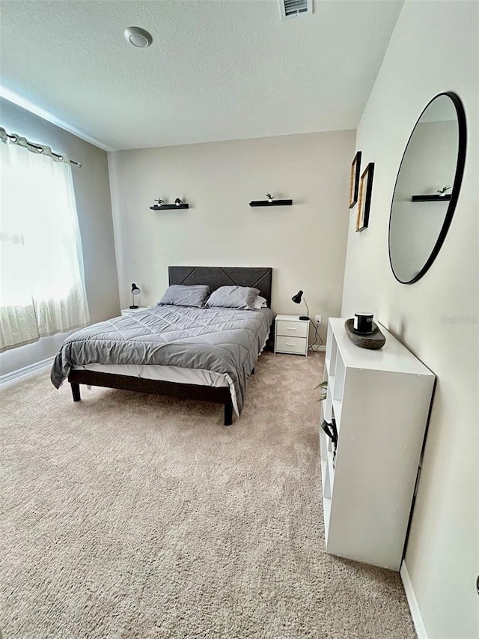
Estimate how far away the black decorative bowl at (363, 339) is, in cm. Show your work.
Opposite edges: (345, 331), (385, 338)
Actual size ~ 18.4 cm
Apparent size = sqrt((385 - 345)**2 + (338 - 331)**2) = 41 px
Focal length ~ 270 px
Depth = focal length * actual size / apparent size = 270 * 18.4 / 41 = 121.2 cm
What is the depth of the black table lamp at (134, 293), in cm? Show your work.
Opposite edges: (135, 283), (132, 309)
Actual size ~ 39.6 cm
Apparent size = sqrt((135 - 132)**2 + (309 - 283)**2) = 26 px
Depth = focal length * actual size / apparent size = 270 * 39.6 / 26 = 411.2 cm
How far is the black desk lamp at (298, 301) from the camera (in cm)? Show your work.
Opposite edges: (299, 290), (309, 319)
Actual size ~ 37.7 cm
Apparent size = sqrt((309 - 299)**2 + (319 - 290)**2) = 31 px
Depth = focal length * actual size / apparent size = 270 * 37.7 / 31 = 328.4 cm
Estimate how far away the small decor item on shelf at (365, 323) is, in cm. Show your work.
Opposite edges: (363, 312), (363, 335)
Actual size ~ 10.5 cm
Apparent size = 335 - 312 = 23 px
Depth = focal length * actual size / apparent size = 270 * 10.5 / 23 = 123.3 cm
